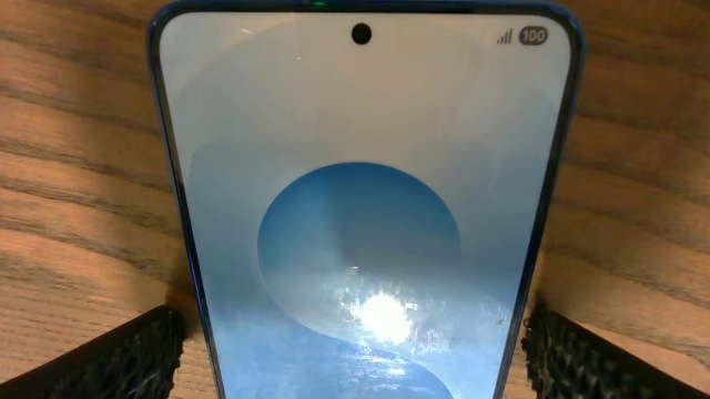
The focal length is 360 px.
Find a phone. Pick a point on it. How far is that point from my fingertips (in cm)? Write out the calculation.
Where the fingertips would meet: pixel (353, 327), depth ≈ 9.5 cm
Phone: pixel (366, 118), depth ≈ 6.9 cm
Ahead = object depth - fingertip depth = 6.9 - 9.5 = -2.6 cm
Right of the fingertips ≈ 0.3 cm
Down from the fingertips ≈ -4.9 cm
Total distance = √(ahead² + right² + down²) = √((-2.6)² + 0.3² + (-4.9)²) = 5.6 cm
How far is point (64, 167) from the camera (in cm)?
8.1
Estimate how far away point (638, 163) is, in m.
0.08
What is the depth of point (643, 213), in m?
0.08
